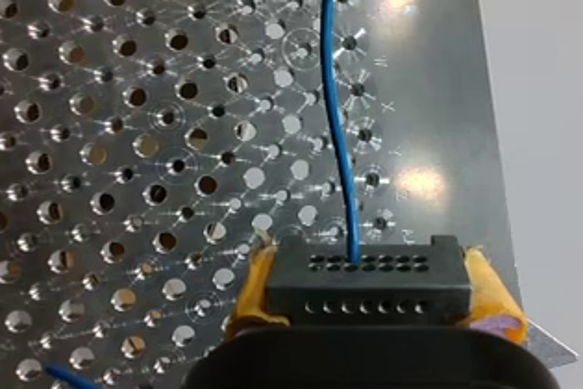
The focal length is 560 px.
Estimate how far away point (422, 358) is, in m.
0.077
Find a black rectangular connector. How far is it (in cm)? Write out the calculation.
Position in the image: (408, 288)
Edges: (269, 279), (467, 279)
Size in the image = 467 - 269 = 198 px
Real size ≈ 3.8 cm
Distance from the camera = focal length · real size / size in the image = 560 · 3.8 / 198 = 10.7 cm
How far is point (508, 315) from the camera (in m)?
0.108
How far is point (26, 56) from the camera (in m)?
0.215
